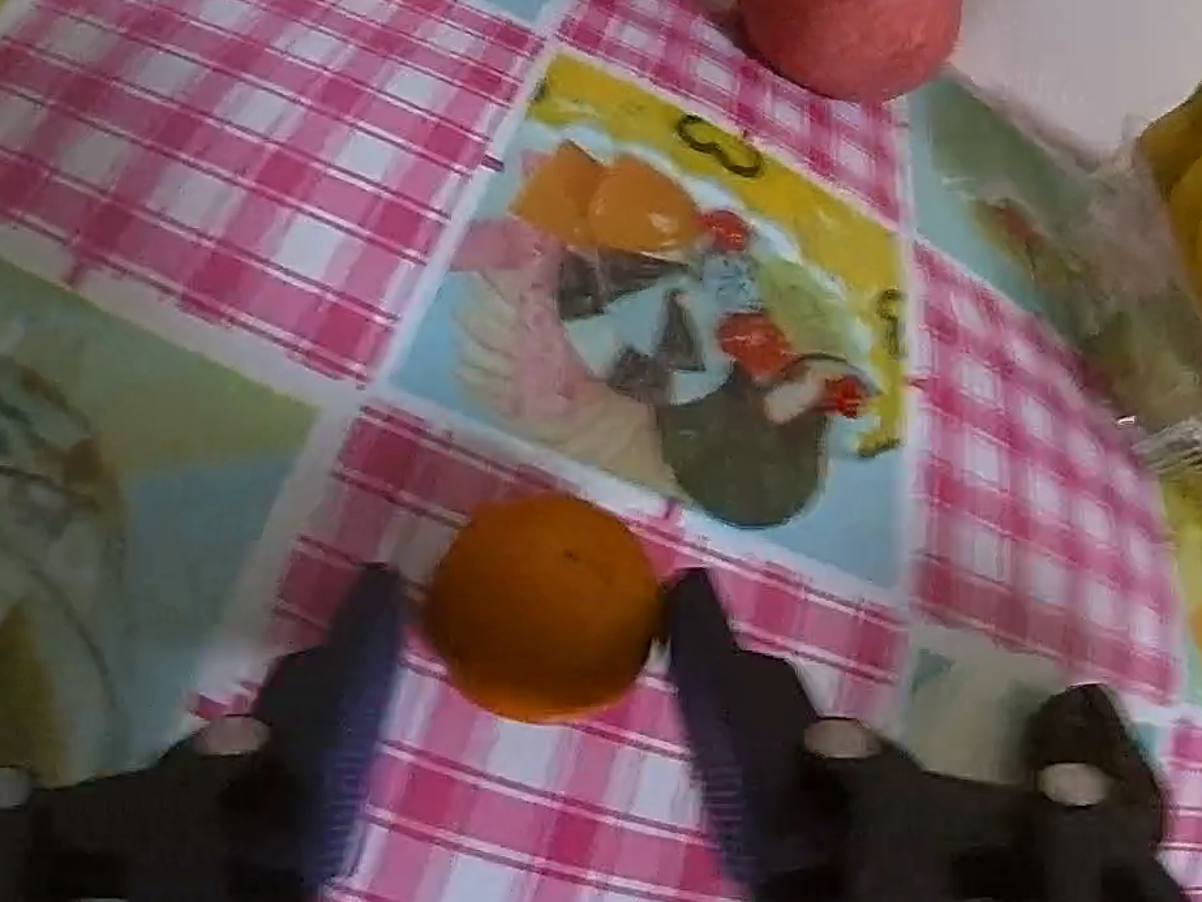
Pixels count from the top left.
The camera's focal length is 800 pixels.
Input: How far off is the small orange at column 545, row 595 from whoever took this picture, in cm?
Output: 10.8 cm
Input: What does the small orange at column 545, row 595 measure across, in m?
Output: 0.033 m
